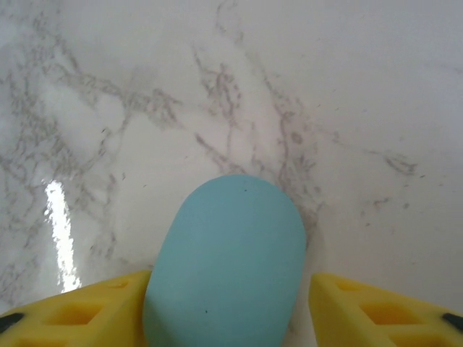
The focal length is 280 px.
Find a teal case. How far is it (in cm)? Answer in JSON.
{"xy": [226, 278], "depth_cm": 7.5}
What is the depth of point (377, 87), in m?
0.127
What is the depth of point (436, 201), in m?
0.113
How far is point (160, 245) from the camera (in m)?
0.103
